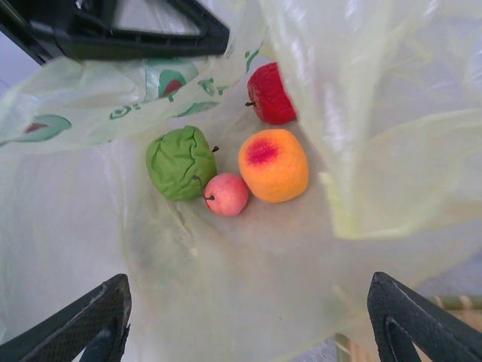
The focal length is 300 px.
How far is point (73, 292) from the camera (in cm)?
29.7
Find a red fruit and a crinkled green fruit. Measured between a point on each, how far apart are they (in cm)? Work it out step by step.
Red fruit: pixel (272, 105), depth ≈ 31.1 cm
Crinkled green fruit: pixel (179, 154), depth ≈ 26.9 cm
Offset in the image plane ≈ 10.5 cm
Depth offset = 31.1 - 26.9 = 4.2 cm
Straight-line distance = sqrt(offset in the image plane^2 + depth offset^2) = sqrt(10.5^2 + 4.2^2) = 11.3 cm
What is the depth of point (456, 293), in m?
0.20
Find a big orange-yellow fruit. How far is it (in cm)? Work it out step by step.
Position in the image: (272, 158)
Edge pixels: (257, 133), (290, 198)
Apparent size = sqrt((290 - 257)^2 + (198 - 133)^2) = 73 px
Real size ≈ 6.5 cm
Distance from the camera = focal length * real size / apparent size = 300 * 6.5 / 73 = 26.7 cm
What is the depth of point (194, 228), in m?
0.30
